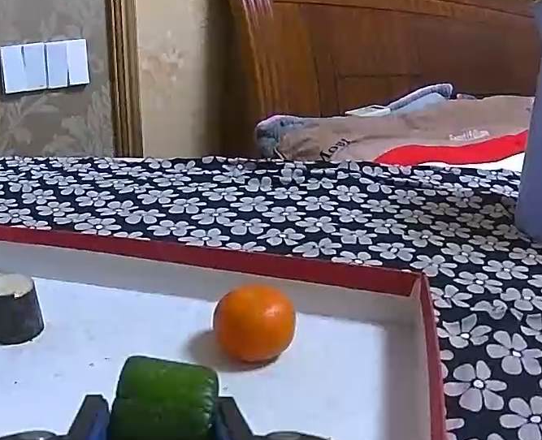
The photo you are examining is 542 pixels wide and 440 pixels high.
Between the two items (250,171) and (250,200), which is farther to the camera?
(250,171)

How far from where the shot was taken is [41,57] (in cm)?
106.3

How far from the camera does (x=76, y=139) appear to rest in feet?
3.81

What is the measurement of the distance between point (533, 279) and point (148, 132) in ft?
3.32

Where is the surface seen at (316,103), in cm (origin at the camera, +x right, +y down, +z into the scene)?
(11.3, -27.7, 143.3)

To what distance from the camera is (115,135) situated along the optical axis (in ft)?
3.98

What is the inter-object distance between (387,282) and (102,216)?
290mm

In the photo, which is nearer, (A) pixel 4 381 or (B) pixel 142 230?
(A) pixel 4 381

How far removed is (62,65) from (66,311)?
86.6 cm

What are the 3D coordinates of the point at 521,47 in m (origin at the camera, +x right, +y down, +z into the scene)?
(0.969, -0.653, 2.104)

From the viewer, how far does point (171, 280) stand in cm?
37.5

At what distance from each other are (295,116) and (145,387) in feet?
4.16

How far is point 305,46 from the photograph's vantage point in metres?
1.41

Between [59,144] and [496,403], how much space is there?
103.1 centimetres

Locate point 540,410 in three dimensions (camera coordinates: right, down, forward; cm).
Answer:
(14.4, 9.4, 28.2)

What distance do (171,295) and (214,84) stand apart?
107.3cm

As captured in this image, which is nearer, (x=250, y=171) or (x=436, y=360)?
(x=436, y=360)

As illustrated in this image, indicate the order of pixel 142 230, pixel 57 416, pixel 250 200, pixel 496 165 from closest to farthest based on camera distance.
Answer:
pixel 57 416 < pixel 142 230 < pixel 250 200 < pixel 496 165

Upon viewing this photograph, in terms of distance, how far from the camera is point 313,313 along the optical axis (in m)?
0.36

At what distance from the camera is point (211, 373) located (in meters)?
0.14

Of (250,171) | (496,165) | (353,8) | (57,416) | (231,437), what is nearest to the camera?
(231,437)

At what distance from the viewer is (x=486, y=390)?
0.30 meters

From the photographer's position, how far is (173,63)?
4.270 ft
